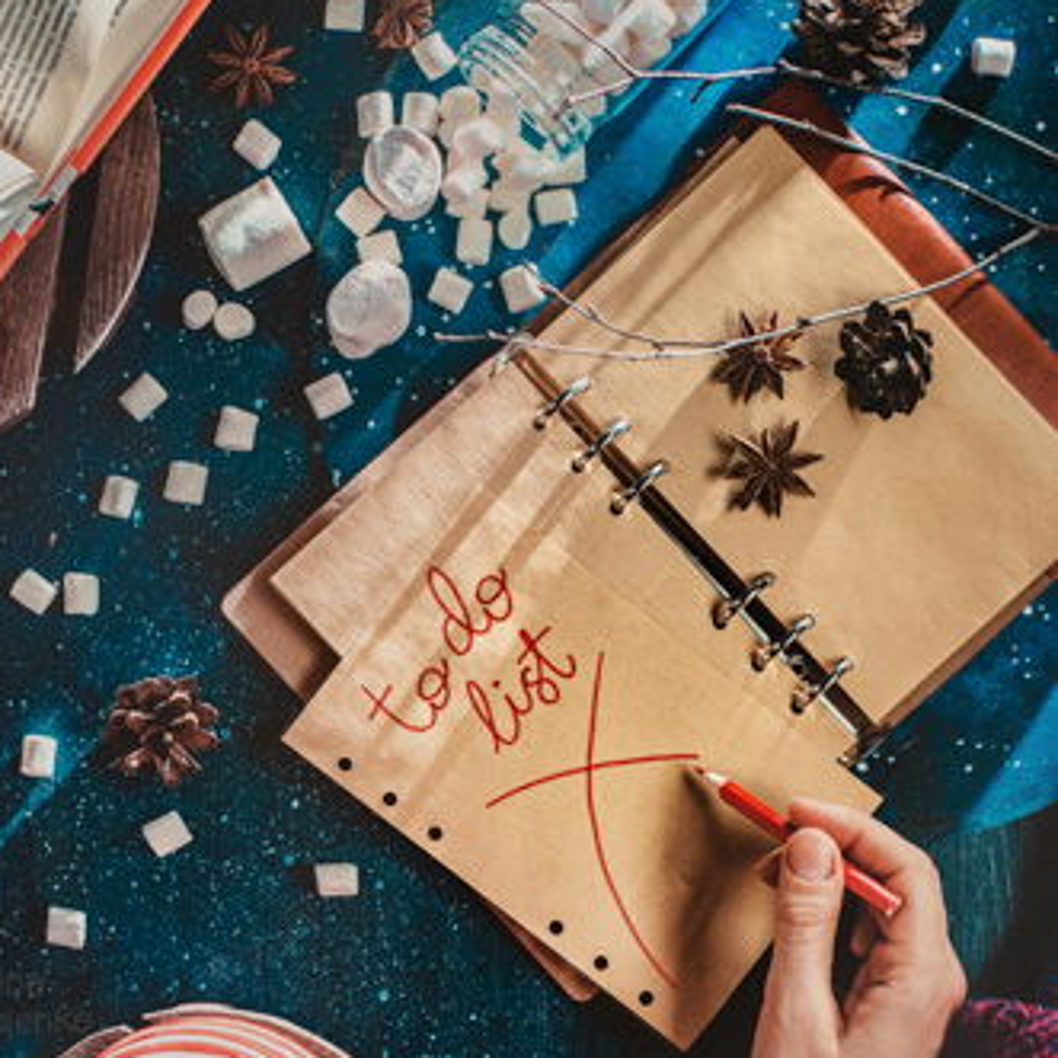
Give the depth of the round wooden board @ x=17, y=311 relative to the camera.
62.9 cm
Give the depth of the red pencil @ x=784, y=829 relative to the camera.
61.4 cm
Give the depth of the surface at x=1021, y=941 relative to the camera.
62.7 cm
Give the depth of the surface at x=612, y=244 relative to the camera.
62.9 cm
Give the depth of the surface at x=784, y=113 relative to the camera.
62.5 cm
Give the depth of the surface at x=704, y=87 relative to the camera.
62.8 cm
